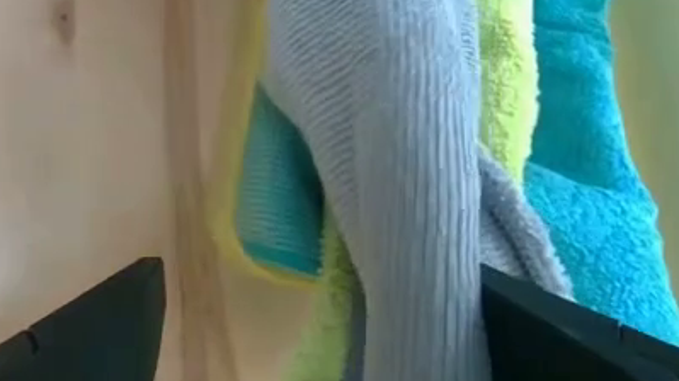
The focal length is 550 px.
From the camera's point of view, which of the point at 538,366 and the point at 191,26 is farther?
the point at 191,26

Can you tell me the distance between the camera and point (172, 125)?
0.654 feet

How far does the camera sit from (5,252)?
6.61 inches

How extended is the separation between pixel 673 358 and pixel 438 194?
0.121ft

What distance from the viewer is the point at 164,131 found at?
19.8cm

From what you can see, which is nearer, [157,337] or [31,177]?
[157,337]

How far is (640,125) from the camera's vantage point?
0.794 ft

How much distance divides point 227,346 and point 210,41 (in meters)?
0.116

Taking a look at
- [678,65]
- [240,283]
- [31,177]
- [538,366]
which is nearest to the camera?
[538,366]

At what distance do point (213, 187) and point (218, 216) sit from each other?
0.43 inches

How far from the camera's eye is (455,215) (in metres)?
0.092

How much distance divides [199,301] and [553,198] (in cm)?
12.1

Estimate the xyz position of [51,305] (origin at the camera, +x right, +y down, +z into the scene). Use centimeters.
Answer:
(-9.5, 3.8, 17.2)

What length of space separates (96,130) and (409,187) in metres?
0.138

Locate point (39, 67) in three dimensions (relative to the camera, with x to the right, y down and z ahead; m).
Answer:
(-0.105, -0.043, 0.181)

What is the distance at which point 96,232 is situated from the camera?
0.596ft

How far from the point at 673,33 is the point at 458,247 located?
8.51 inches

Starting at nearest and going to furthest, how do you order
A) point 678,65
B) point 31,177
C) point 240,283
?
point 31,177 → point 240,283 → point 678,65

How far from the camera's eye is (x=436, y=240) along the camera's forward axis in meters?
0.090

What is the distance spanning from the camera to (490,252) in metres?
0.112

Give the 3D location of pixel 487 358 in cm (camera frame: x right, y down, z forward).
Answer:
(2.4, 2.7, 9.4)

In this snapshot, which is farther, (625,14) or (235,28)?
(625,14)

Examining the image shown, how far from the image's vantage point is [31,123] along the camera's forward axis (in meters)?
0.177
